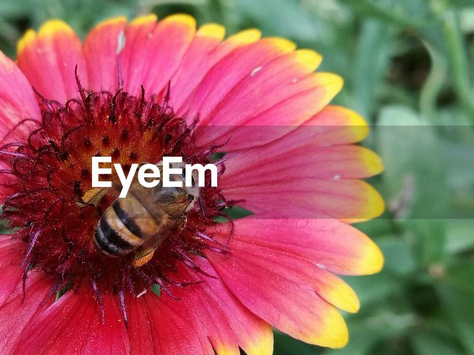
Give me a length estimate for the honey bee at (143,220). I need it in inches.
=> About 0.5 inches, I think.
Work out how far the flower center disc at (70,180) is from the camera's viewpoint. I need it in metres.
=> Around 0.109 metres.
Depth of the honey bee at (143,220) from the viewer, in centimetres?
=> 9.5 centimetres or so.
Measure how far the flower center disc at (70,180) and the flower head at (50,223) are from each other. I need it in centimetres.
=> Straight line: 0.6 centimetres.
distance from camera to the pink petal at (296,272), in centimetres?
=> Roughly 9.9 centimetres.
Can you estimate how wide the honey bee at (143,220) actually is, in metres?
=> I'd say 0.006 metres.
